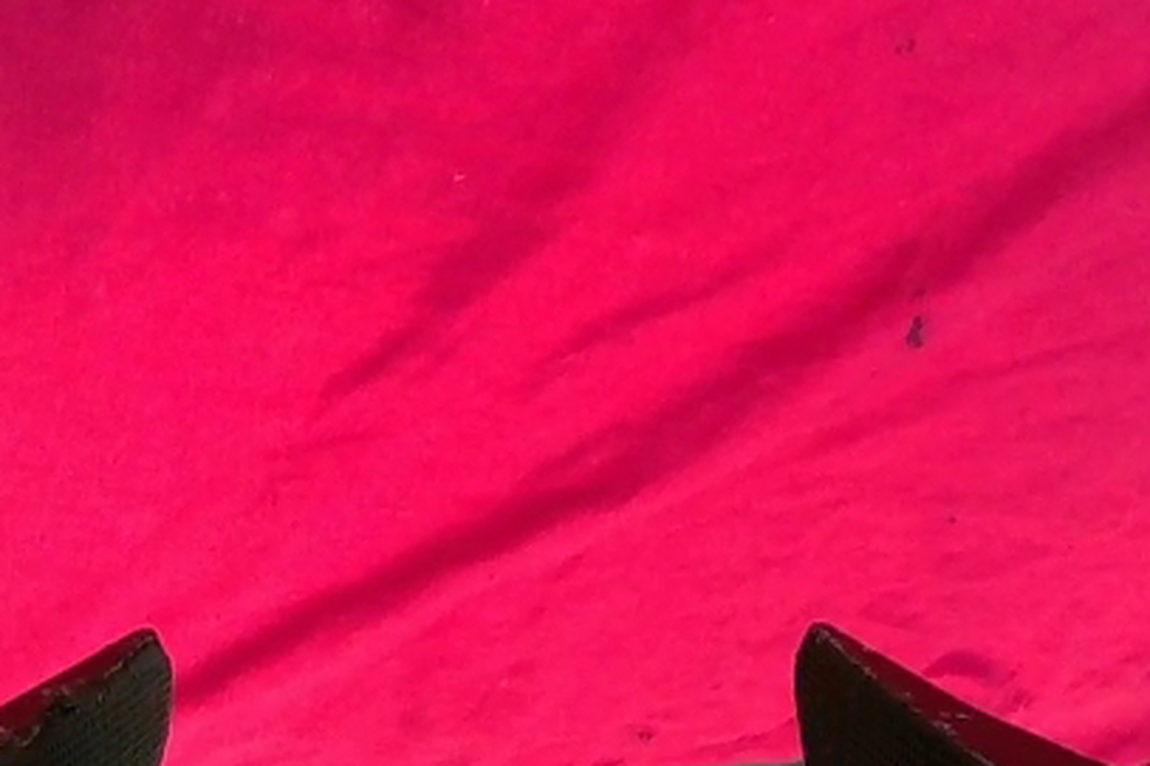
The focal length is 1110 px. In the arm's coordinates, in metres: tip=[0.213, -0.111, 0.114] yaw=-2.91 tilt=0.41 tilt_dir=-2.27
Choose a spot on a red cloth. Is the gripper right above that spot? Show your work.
Red cloth: pixel (470, 281)
Going straight down, the gripper lands at: (313, 319)
Gap right in the image ≈ 0.034 m
Gap up in the image ≈ 0.003 m
Image right, in the arm's axes = (cos(yaw), sin(yaw)) = (cos(-2.91), sin(-2.91)) = (-0.973, -0.230)
Image up, in the arm's axes = (-sin(yaw), cos(yaw)) = (0.230, -0.973)
Move = gap right * image right + gap up * image up = 0.034 * (-0.973, -0.230) + 0.003 * (0.230, -0.973) = (-0.032, -0.011) m
New position = tip + move = (0.213, -0.111) + (-0.032, -0.011) = (0.181, -0.122) m
Distance to move = sqrt((-0.032)^2 + (-0.011)^2) = 0.034 m
Lined up (within 0.02 m)? 0.034 >= 0.02, so no
